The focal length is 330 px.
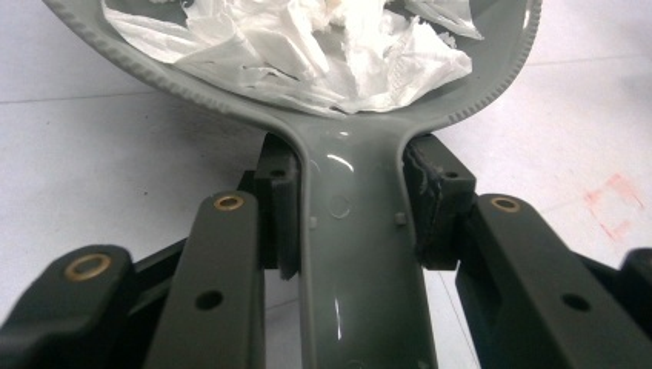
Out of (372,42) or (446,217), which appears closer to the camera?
(446,217)

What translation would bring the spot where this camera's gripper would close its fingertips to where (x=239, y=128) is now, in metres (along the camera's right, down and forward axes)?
(-0.040, -0.018, 0.029)

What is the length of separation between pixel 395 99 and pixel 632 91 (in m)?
0.252

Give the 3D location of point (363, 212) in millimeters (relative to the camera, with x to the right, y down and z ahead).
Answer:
(9, 7, 83)

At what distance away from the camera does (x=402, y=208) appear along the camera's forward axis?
0.084m

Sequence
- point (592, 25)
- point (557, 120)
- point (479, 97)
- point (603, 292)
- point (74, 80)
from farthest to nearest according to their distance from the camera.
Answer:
point (592, 25) → point (557, 120) → point (74, 80) → point (479, 97) → point (603, 292)

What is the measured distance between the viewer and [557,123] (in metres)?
0.204

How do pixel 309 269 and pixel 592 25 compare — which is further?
pixel 592 25

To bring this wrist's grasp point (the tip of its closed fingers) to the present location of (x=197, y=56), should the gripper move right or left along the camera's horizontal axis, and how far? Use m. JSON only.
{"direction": "left", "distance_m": 0.039}

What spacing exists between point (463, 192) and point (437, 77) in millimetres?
47

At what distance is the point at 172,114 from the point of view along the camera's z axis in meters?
0.130

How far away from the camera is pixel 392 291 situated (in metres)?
0.075

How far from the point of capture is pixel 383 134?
9.0 cm

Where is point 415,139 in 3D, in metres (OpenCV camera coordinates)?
(0.025, -0.013, 0.093)

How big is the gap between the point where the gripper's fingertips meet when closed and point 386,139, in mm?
23

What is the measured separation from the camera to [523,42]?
4.29 inches

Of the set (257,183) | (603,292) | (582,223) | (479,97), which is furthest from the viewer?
(582,223)

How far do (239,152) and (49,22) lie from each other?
8.7 centimetres

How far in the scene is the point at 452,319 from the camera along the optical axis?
13.5 centimetres

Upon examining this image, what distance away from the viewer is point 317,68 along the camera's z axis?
0.097m

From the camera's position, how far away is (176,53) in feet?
0.291

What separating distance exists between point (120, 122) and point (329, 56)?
0.081m

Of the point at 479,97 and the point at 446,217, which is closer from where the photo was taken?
the point at 446,217

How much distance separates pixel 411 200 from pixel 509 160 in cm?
12.2

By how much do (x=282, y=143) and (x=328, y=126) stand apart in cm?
1.4

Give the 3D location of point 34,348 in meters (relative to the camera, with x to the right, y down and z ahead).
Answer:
(-0.036, 0.020, 0.041)

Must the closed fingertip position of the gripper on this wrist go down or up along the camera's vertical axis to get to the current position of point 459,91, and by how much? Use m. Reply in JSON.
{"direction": "up", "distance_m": 0.025}
